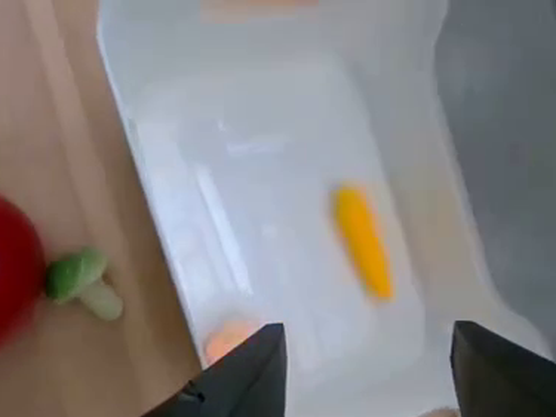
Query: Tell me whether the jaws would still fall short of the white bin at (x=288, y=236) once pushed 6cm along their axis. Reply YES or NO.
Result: YES.
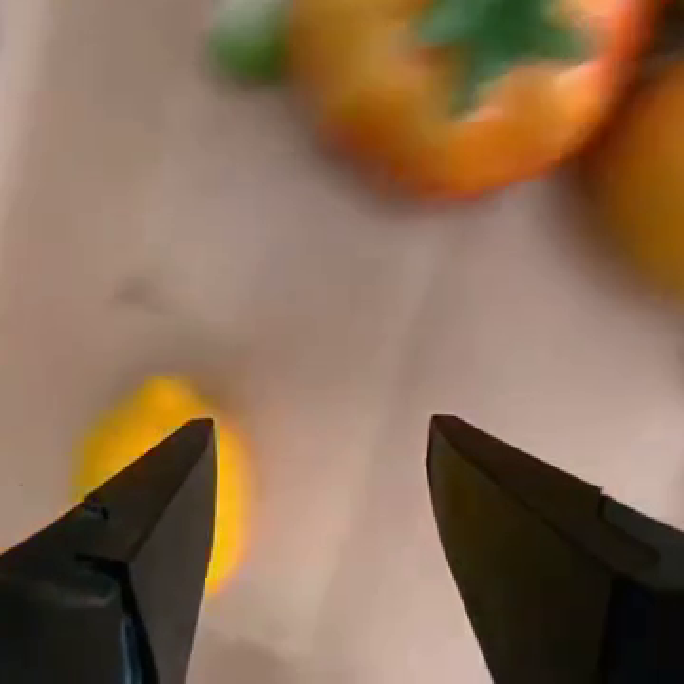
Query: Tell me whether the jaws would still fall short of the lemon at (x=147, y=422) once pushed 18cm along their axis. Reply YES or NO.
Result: NO.
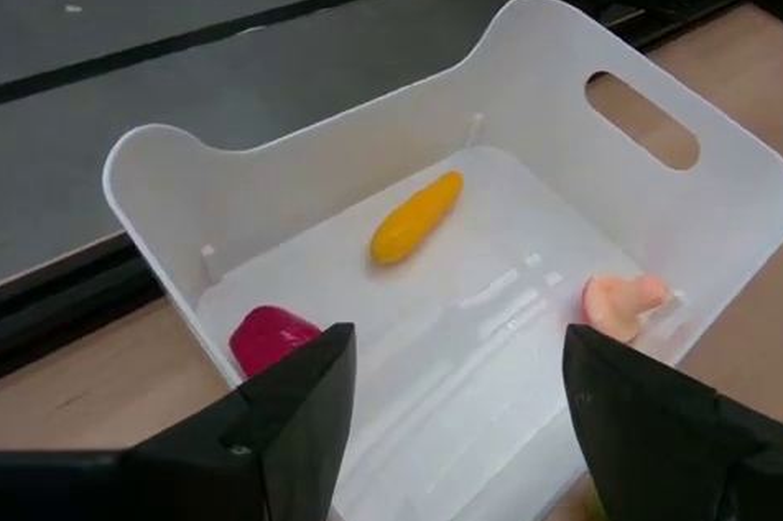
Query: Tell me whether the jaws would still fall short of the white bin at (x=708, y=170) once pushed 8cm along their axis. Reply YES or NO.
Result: YES.
